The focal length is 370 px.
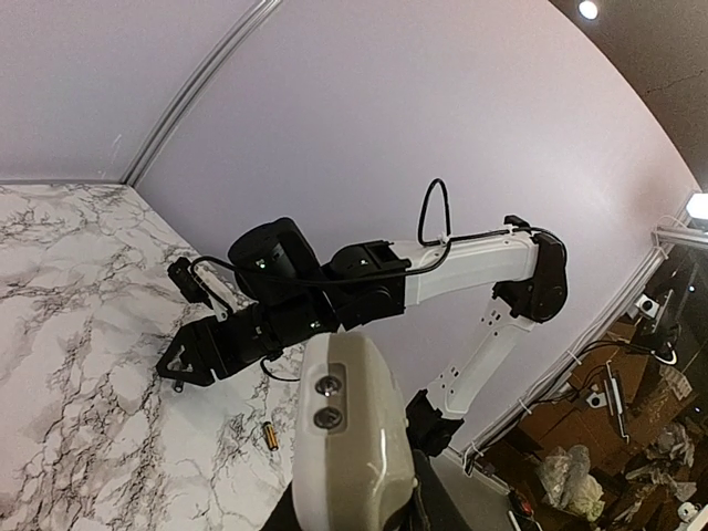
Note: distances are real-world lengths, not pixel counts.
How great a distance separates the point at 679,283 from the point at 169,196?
115.0cm

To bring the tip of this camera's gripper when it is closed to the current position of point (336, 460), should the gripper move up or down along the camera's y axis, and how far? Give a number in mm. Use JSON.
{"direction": "up", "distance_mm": 21}

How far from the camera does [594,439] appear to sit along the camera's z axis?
2.10 m

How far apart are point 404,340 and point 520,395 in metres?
0.32

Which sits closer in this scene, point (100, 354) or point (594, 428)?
point (100, 354)

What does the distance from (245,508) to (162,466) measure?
0.315 ft

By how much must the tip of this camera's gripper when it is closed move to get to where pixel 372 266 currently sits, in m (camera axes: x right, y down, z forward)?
(0.010, -0.060, 0.275)

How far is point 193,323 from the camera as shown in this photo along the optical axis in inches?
13.99

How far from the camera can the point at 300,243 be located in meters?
0.34

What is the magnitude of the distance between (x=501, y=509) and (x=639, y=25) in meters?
2.15

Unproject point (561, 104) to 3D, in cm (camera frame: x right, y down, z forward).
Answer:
(42.6, -35.8, 66.0)

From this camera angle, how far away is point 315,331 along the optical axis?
1.213 ft

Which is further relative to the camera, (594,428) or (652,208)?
(594,428)

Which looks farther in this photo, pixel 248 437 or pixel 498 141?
pixel 498 141

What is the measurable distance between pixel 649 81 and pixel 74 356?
246.4 centimetres

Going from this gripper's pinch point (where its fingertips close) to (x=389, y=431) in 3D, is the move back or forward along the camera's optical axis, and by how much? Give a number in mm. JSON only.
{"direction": "back", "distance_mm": 30}

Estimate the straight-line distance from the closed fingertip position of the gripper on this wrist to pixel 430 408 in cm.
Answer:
48.7

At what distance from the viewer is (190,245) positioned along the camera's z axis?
750 mm

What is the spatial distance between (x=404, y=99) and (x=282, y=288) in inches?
20.38

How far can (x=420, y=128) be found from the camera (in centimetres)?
68.9

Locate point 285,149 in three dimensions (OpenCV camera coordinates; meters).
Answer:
(-0.150, -0.247, 0.710)

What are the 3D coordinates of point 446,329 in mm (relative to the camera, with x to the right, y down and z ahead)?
(178, 116, 760)

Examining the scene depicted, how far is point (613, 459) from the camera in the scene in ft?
7.00

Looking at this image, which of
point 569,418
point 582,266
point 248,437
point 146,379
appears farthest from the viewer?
point 569,418

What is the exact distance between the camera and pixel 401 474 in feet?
0.20

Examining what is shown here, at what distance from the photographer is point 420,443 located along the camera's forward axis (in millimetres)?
532

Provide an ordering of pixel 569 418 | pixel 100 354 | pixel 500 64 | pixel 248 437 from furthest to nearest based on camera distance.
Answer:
1. pixel 569 418
2. pixel 500 64
3. pixel 248 437
4. pixel 100 354
